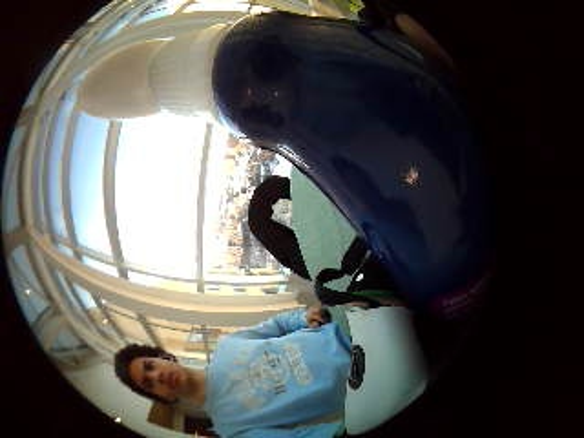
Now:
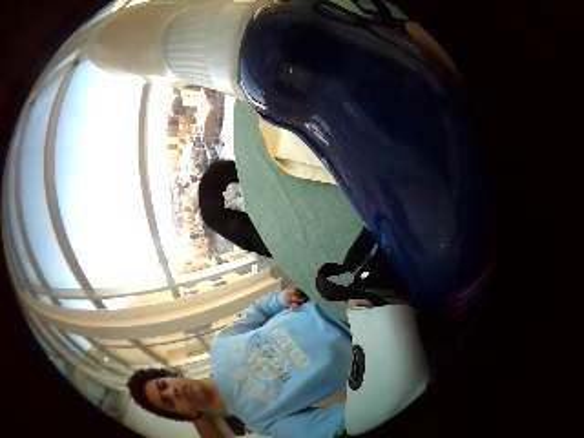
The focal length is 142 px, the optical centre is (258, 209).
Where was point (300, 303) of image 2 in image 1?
[320, 324]
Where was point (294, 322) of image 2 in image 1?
[309, 339]
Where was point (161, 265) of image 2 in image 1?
[196, 261]
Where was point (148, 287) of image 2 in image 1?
[176, 275]
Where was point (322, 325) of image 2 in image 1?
[335, 348]
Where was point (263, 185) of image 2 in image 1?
[312, 202]
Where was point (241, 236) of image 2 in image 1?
[282, 250]
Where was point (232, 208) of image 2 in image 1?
[278, 222]
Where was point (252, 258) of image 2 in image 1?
[282, 278]
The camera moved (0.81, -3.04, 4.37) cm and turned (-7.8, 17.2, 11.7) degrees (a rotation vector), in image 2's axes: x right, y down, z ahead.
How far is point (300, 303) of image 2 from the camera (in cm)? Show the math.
In image 1: (320, 324)
Lens distortion: too large to triangulate
Depth ≈ 38.3 cm
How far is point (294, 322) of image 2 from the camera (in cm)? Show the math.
In image 1: (309, 339)
Lens distortion: too large to triangulate
Depth ≈ 34.3 cm
